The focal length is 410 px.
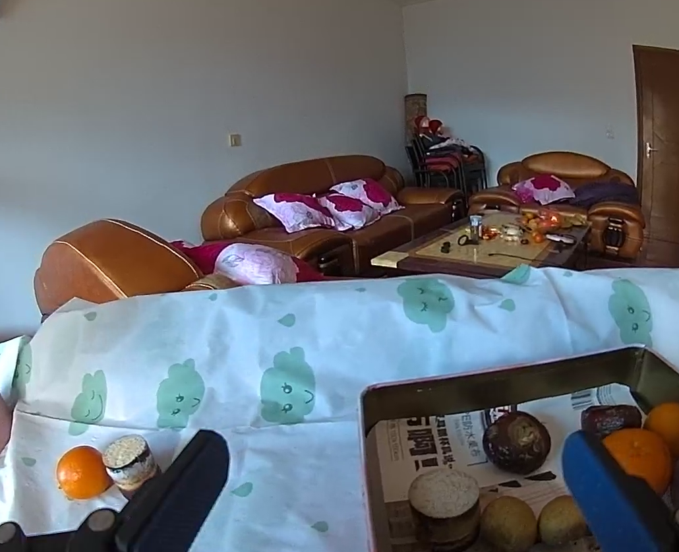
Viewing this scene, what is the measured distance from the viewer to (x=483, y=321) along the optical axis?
0.939 feet

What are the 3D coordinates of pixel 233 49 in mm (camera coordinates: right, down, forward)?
(-837, -1695, 2604)

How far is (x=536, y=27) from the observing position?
336.0 cm

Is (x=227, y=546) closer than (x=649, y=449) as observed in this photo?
No

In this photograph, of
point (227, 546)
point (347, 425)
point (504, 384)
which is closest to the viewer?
point (227, 546)

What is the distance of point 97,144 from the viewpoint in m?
1.974

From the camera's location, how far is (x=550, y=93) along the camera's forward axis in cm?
351.9

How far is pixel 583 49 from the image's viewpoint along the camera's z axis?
3158 millimetres

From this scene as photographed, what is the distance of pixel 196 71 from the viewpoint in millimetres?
2415

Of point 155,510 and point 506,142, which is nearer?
point 155,510

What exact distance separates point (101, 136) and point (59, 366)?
7.299 ft

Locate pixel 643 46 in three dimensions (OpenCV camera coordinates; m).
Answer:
(2.951, -2.510, 2.752)

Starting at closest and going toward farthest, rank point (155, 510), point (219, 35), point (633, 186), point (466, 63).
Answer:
1. point (155, 510)
2. point (219, 35)
3. point (633, 186)
4. point (466, 63)

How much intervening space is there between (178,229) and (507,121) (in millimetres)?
3434

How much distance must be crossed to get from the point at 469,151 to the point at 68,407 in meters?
4.247

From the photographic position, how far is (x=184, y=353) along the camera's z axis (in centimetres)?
31.8

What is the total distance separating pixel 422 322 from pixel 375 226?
2.422 meters

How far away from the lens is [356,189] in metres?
3.086

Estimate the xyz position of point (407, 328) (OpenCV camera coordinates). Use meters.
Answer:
(0.051, 0.039, 0.296)

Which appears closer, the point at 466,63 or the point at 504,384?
the point at 504,384

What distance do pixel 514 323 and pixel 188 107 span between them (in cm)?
270.9

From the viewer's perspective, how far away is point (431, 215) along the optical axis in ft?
10.186

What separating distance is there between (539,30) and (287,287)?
4.555m
